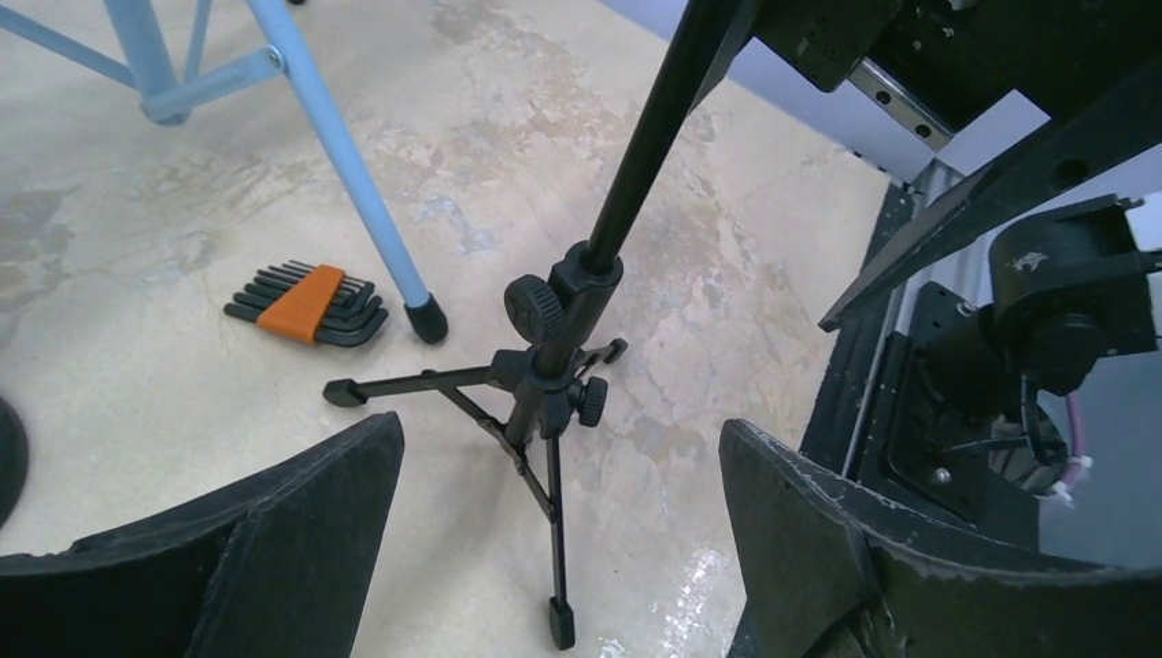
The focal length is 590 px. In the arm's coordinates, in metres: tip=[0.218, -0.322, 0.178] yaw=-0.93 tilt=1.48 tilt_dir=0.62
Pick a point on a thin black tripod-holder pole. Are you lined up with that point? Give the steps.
Thin black tripod-holder pole: pixel (554, 307)
Spot straight below the gripper: (484, 585)
Error right in the image ~ -0.001 m
Error up in the image ~ 0.044 m
Image right, in the arm's axes = (cos(yaw), sin(yaw)) = (cos(-0.93), sin(-0.93)) = (0.598, -0.802)
Image up, in the arm's axes = (-sin(yaw), cos(yaw)) = (0.802, 0.598)
Move = error right * image right + error up * image up = -0.001 * (0.598, -0.802) + 0.044 * (0.802, 0.598) = (0.035, 0.027) m
Goal = tip + move = (0.218, -0.322) + (0.035, 0.027) = (0.253, -0.295) m
Length of the move = sqrt(0.035**2 + 0.027**2) = 0.044 m
Lined up (within 0.02 m)? 0.044 >= 0.02, so no
